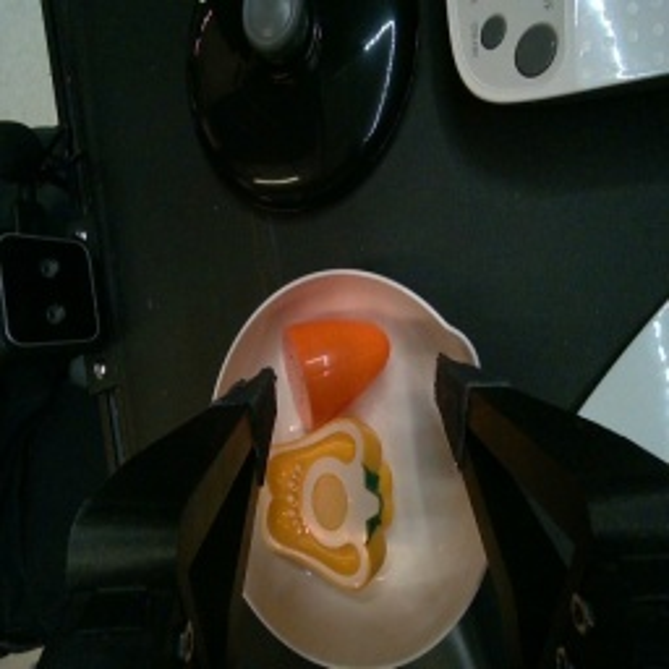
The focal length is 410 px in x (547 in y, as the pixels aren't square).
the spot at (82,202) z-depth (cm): 22.0
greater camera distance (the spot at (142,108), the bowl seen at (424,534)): spot at (142,108)
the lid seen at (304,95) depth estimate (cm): 17.5
